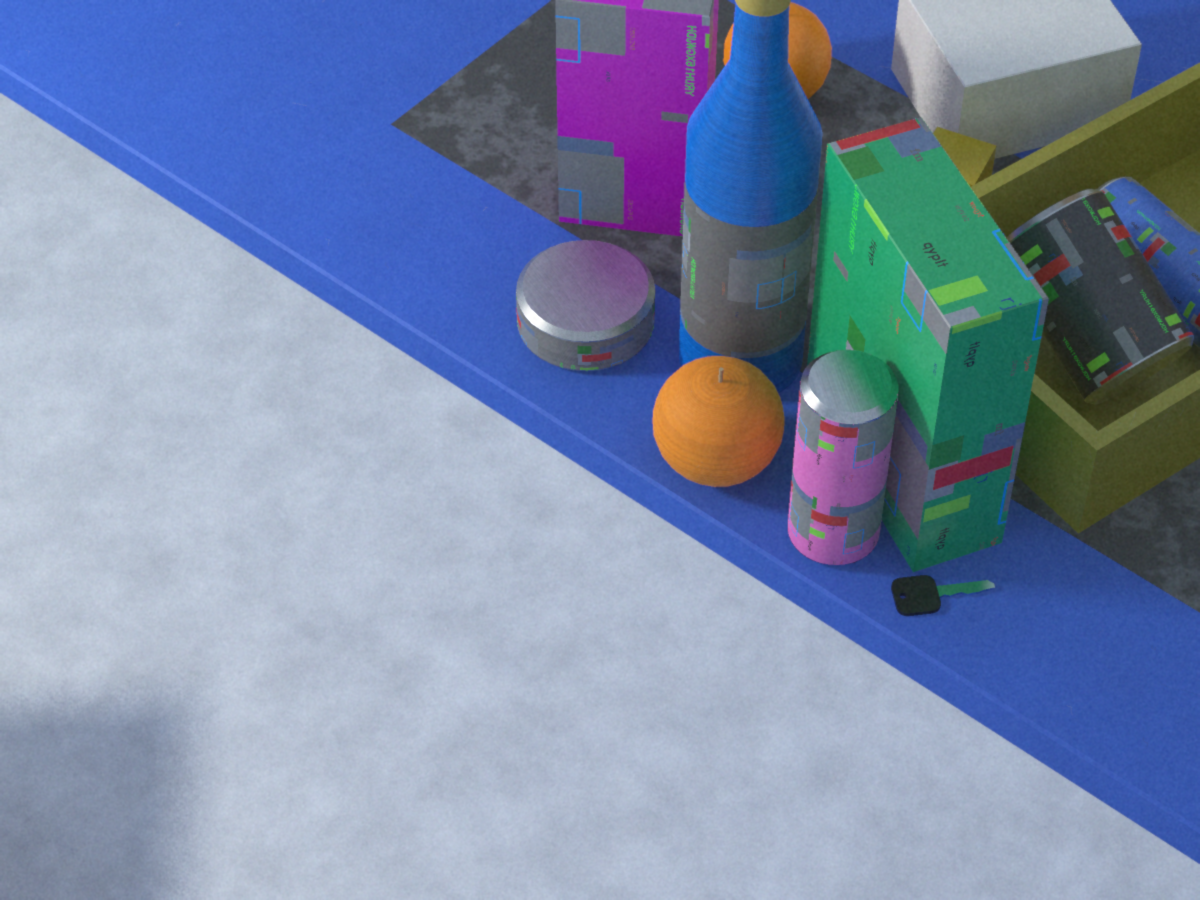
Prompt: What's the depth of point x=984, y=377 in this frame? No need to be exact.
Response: Its depth is about 1.4 m.

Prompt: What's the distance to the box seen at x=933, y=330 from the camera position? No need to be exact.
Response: About 1.4 m from the camera.

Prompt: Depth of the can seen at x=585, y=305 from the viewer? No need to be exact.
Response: I'd estimate 1.6 m.

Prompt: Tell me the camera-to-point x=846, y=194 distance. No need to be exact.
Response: I'd estimate 1.4 m.

